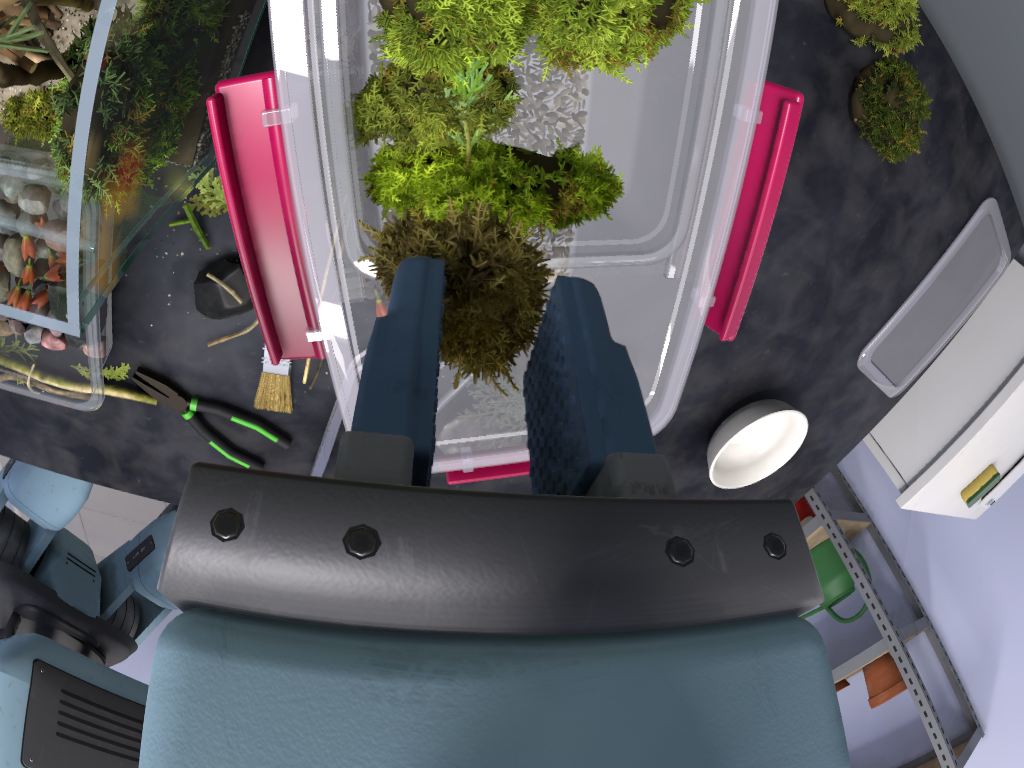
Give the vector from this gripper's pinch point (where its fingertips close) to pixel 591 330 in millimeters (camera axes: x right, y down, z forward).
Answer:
(23, 4, -24)

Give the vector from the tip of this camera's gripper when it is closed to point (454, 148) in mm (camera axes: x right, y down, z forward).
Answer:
(-18, -85, 72)

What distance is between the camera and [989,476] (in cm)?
71.2

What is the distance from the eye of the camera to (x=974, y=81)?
294 mm

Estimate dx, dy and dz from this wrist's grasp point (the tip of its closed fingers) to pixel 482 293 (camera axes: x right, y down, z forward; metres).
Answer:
(-0.001, -0.008, -0.001)

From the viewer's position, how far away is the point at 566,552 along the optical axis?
65 mm

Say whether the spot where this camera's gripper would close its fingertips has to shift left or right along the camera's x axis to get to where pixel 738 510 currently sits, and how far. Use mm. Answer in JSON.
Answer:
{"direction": "right", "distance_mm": 42}

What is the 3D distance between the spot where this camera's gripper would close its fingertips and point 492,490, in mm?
437

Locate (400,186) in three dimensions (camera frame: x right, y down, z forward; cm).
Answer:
(-4.7, -8.3, 20.2)

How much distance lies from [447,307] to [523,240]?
0.025 m

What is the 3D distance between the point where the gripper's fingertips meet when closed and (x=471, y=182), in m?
0.097

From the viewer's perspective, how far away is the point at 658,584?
64 mm

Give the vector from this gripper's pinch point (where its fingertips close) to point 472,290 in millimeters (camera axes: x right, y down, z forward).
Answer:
(-4, -8, -6)

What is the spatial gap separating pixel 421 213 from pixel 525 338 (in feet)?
0.149

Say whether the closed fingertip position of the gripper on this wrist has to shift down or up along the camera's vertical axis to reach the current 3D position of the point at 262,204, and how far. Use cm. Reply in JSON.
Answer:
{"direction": "up", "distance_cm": 5.2}

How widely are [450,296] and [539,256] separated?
0.026 meters

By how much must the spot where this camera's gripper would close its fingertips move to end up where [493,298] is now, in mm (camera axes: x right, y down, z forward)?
(2, -6, -5)

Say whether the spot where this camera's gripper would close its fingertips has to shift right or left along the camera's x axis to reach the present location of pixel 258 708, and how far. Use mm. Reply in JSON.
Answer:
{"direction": "left", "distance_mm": 21}

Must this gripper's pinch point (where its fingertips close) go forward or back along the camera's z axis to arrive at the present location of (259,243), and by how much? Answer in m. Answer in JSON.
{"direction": "forward", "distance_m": 0.048}

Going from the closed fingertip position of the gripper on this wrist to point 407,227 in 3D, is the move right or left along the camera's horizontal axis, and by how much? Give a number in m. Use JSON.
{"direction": "left", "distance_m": 0.023}
